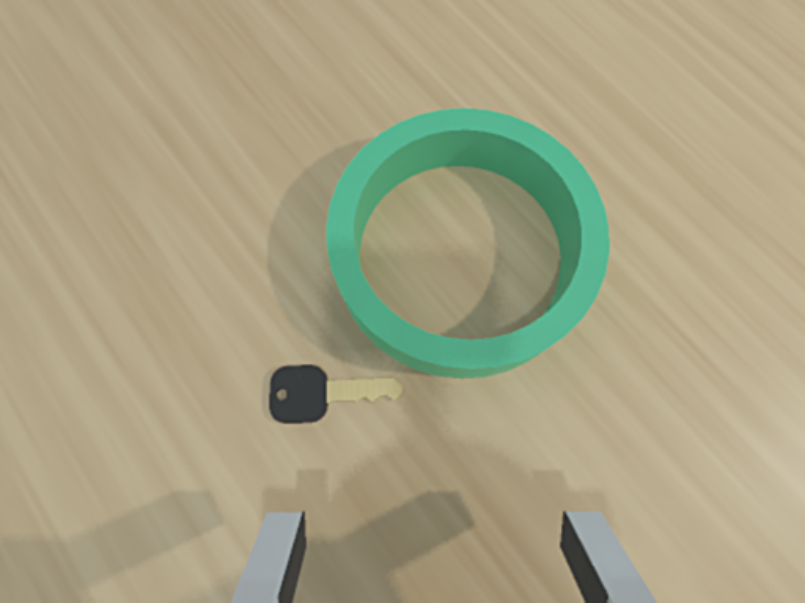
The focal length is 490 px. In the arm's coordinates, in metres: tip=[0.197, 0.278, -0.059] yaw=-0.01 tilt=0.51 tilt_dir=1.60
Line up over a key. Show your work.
Key: pixel (319, 393)
Going straight down, the gripper lands at: (429, 513)
Error right in the picture ~ -0.037 m
Error up in the picture ~ 0.039 m
Picture right, in the arm's axes = (cos(yaw), sin(yaw)) = (cos(-0.01), sin(-0.01)) = (1.000, -0.010)
Picture up, in the arm's axes = (-sin(yaw), cos(yaw)) = (0.010, 1.000)
Move = error right * picture right + error up * picture up = -0.037 * (1.000, -0.010) + 0.039 * (0.010, 1.000) = (-0.037, 0.039) m
New position = tip + move = (0.197, 0.278) + (-0.037, 0.039) = (0.160, 0.317) m
Length of the move = sqrt((-0.037)**2 + 0.039**2) = 0.054 m
Lined up already (within 0.02 m)? 0.054 >= 0.02, so no
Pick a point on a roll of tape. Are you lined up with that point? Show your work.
Roll of tape: pixel (507, 159)
Going straight down, the gripper lands at: (429, 513)
Error right in the picture ~ 0.031 m
Error up in the picture ~ 0.124 m
Picture right, in the arm's axes = (cos(yaw), sin(yaw)) = (cos(-0.01), sin(-0.01)) = (1.000, -0.010)
Picture up, in the arm's axes = (-sin(yaw), cos(yaw)) = (0.010, 1.000)
Move = error right * picture right + error up * picture up = 0.031 * (1.000, -0.010) + 0.124 * (0.010, 1.000) = (0.032, 0.124) m
New position = tip + move = (0.197, 0.278) + (0.032, 0.124) = (0.229, 0.402) m
Length of the move = sqrt(0.032**2 + 0.124**2) = 0.128 m
Lined up (within 0.02 m)? 0.128 >= 0.02, so no
